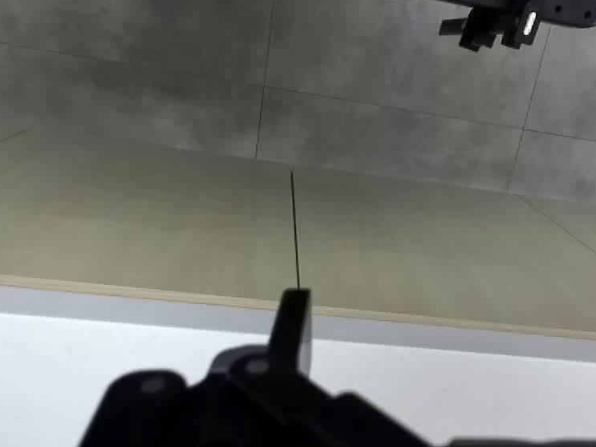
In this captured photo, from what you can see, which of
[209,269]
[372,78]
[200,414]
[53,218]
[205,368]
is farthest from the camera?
[372,78]

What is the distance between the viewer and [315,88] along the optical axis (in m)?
1.275

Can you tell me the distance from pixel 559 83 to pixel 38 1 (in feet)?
3.575

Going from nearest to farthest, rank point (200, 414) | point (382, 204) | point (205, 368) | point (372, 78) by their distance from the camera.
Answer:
point (200, 414) < point (205, 368) < point (382, 204) < point (372, 78)

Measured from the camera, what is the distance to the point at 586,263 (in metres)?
0.835

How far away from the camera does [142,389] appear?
0.106m

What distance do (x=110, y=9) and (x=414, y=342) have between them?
98.5cm

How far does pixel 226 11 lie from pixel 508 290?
0.840 metres

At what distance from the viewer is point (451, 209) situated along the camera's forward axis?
41.18 inches

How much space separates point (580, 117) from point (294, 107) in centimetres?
65.0

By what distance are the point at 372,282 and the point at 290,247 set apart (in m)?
0.129

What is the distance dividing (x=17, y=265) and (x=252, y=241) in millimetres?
264

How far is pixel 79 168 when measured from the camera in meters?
0.974

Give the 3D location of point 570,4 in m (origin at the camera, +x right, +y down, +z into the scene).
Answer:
(0.281, -0.227, 0.589)

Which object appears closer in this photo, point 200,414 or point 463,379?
point 200,414

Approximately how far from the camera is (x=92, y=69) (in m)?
1.268

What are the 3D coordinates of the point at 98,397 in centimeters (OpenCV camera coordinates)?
(-16.7, 14.8, 50.9)

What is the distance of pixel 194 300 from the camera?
0.567m

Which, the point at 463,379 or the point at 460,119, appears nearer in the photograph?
the point at 463,379

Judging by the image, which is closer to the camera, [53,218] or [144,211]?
[53,218]

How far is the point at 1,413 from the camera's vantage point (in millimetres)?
510

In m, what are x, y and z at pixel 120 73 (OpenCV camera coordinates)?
(-0.362, -0.307, 1.269)

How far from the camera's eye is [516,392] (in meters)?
0.543
